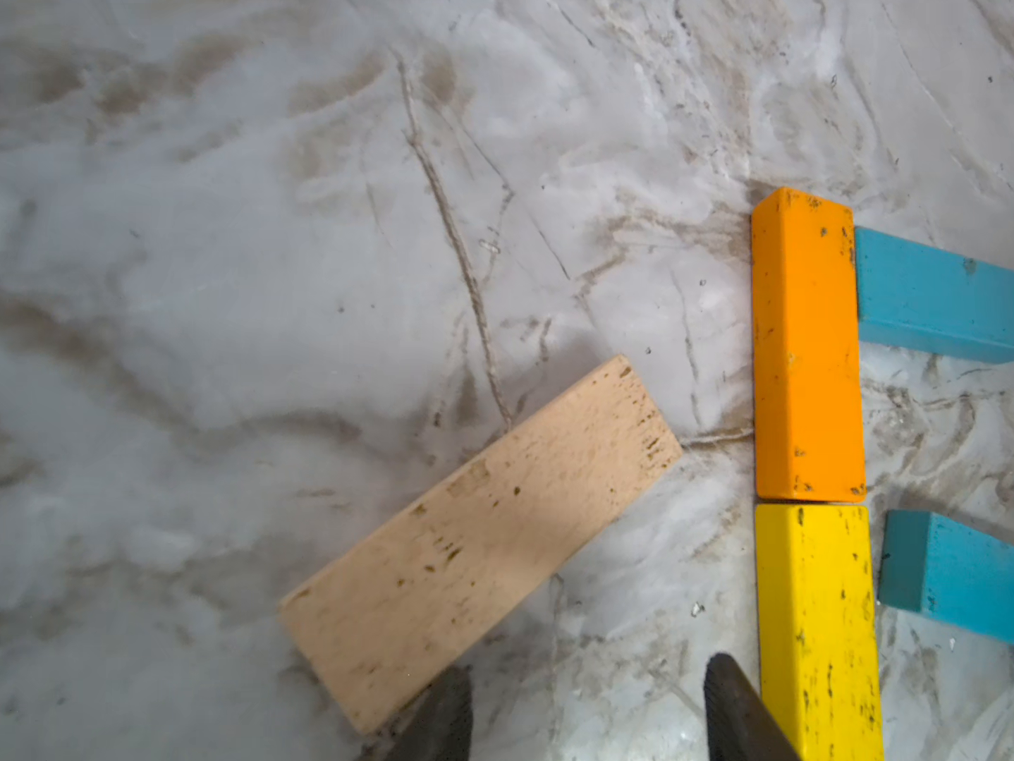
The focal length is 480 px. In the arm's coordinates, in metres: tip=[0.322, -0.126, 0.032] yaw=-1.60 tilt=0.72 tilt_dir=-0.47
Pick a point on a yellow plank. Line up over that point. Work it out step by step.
Yellow plank: pixel (819, 640)
Going straight down, the gripper lands at: (539, 657)
Gap right in the picture ~ 0.072 m
Gap up in the picture ~ 0.000 m
Picture right, in the arm's axes = (cos(yaw), sin(yaw)) = (cos(-1.60), sin(-1.60)) = (-0.029, -1.000)
Picture up, in the arm's axes = (-sin(yaw), cos(yaw)) = (1.000, -0.029)
Move = gap right * picture right + gap up * picture up = 0.072 * (-0.029, -1.000) + 0.000 * (1.000, -0.029) = (-0.002, -0.072) m
Goal = tip + move = (0.322, -0.126) + (-0.002, -0.072) = (0.320, -0.198) m
Length of the move = sqrt((-0.002)**2 + (-0.072)**2) = 0.072 m
Lined up before the move (within 0.02 m)? 0.072 >= 0.02, so no
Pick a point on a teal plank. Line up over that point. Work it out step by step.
Teal plank: pixel (943, 295)
Going straight down, the gripper lands at: (539, 657)
Gap right in the picture ~ 0.134 m
Gap up in the picture ~ 0.098 m
Picture right, in the arm's axes = (cos(yaw), sin(yaw)) = (cos(-1.60), sin(-1.60)) = (-0.029, -1.000)
Picture up, in the arm's axes = (-sin(yaw), cos(yaw)) = (1.000, -0.029)
Move = gap right * picture right + gap up * picture up = 0.134 * (-0.029, -1.000) + 0.098 * (1.000, -0.029) = (0.094, -0.137) m
Goal = tip + move = (0.322, -0.126) + (0.094, -0.137) = (0.416, -0.263) m
Length of the move = sqrt(0.094**2 + (-0.137)**2) = 0.166 m
Lined up before the move (within 0.02 m)? 0.166 >= 0.02, so no
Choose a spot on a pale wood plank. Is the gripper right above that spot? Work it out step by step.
Pale wood plank: pixel (481, 544)
Going straight down, the gripper lands at: (539, 657)
Gap right in the picture ~ -0.018 m
Gap up in the picture ~ 0.026 m
Picture right, in the arm's axes = (cos(yaw), sin(yaw)) = (cos(-1.60), sin(-1.60)) = (-0.029, -1.000)
Picture up, in the arm's axes = (-sin(yaw), cos(yaw)) = (1.000, -0.029)
Move = gap right * picture right + gap up * picture up = -0.018 * (-0.029, -1.000) + 0.026 * (1.000, -0.029) = (0.027, 0.017) m
Goal = tip + move = (0.322, -0.126) + (0.027, 0.017) = (0.349, -0.109) m
Length of the move = sqrt(0.027**2 + 0.017**2) = 0.032 m
Lined up (within 0.02 m)? 0.032 >= 0.02, so no
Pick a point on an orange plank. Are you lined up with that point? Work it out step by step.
Orange plank: pixel (808, 346)
Going straight down, the gripper lands at: (539, 657)
Gap right in the picture ~ 0.075 m
Gap up in the picture ~ 0.076 m
Picture right, in the arm's axes = (cos(yaw), sin(yaw)) = (cos(-1.60), sin(-1.60)) = (-0.029, -1.000)
Picture up, in the arm's axes = (-sin(yaw), cos(yaw)) = (1.000, -0.029)
Move = gap right * picture right + gap up * picture up = 0.075 * (-0.029, -1.000) + 0.076 * (1.000, -0.029) = (0.074, -0.077) m
Goal = tip + move = (0.322, -0.126) + (0.074, -0.077) = (0.396, -0.203) m
Length of the move = sqrt(0.074**2 + (-0.077)**2) = 0.107 m
Lined up (within 0.02 m)? 0.107 >= 0.02, so no
